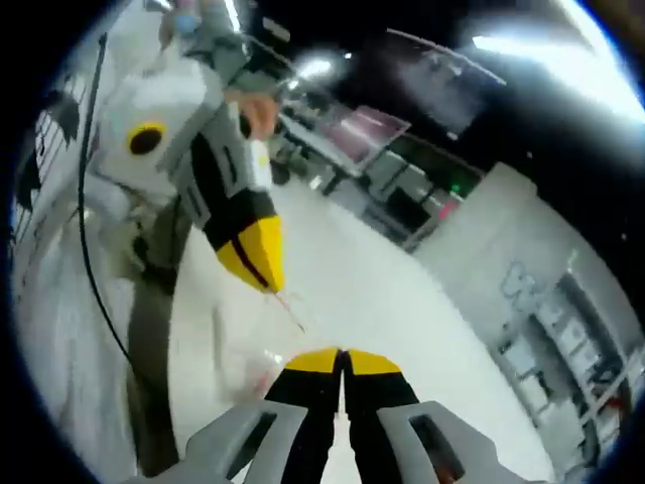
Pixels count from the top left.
From where the picture was taken, the spot at pixel <380, 132> is about 0.62 m away.
The front-to-back separation from the spot at pixel <242, 417> back to the spot at pixel <222, 381> is 0.06 m.
Comparing the spot at pixel <445, 155> with the spot at pixel <507, 287>, the nearer to the camera is the spot at pixel <507, 287>.
The spot at pixel <442, 171> and the spot at pixel <380, 132> sit about 3.31 m from each other.
The camera's distance to the spot at pixel <442, 171> comes out to 3.26 m.
